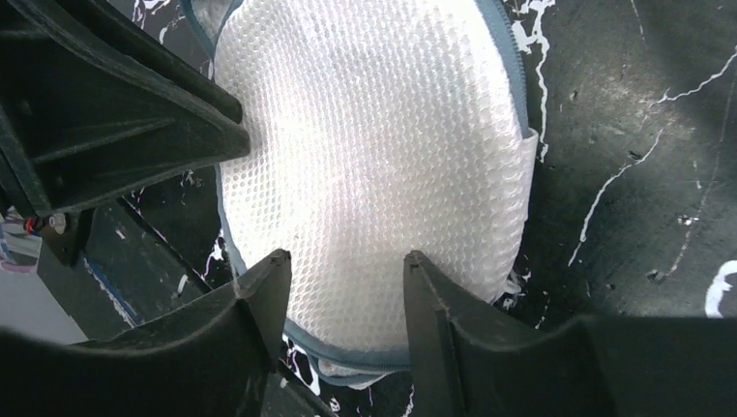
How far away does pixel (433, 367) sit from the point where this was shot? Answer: 3.4 inches
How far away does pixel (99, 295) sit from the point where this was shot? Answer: 12.6 inches
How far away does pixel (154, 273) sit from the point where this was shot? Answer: 11.2 inches
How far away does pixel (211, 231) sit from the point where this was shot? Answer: 9.8 inches
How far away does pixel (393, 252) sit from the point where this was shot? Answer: 6.0 inches
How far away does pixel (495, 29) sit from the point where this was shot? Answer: 4.8 inches
